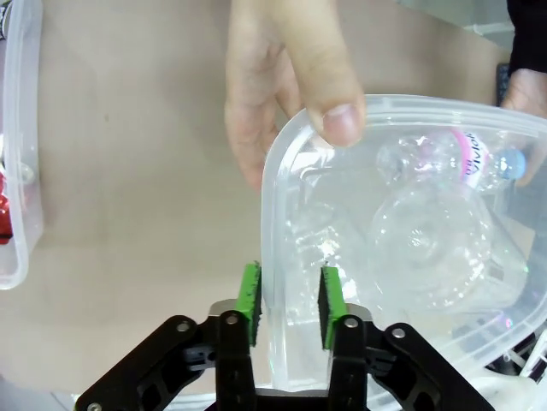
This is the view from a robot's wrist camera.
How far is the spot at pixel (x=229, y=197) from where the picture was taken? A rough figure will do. 36 centimetres
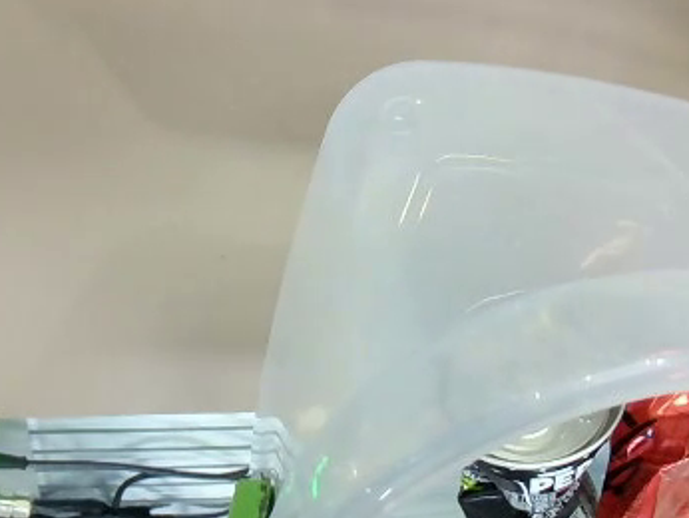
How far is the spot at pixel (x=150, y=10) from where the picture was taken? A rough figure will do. 23 centimetres
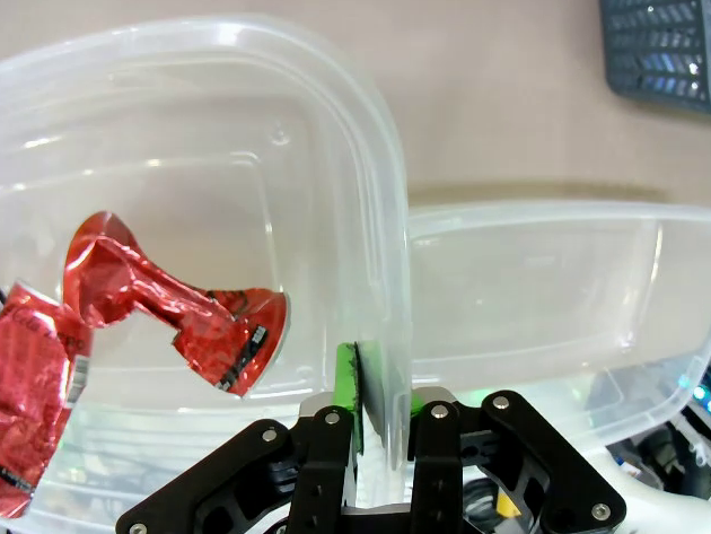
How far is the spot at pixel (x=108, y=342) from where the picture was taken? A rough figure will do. 32 centimetres
